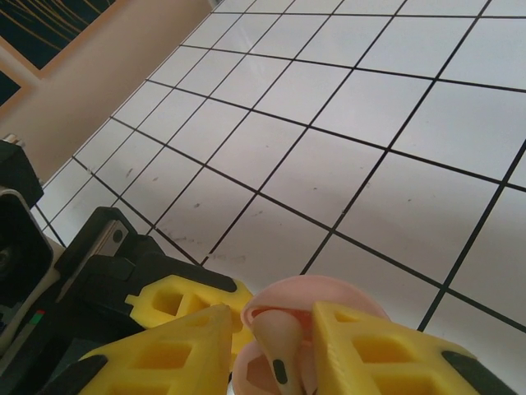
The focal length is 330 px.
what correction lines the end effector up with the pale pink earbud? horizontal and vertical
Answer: 2 mm to the right / 5 mm down
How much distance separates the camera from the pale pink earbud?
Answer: 89 mm
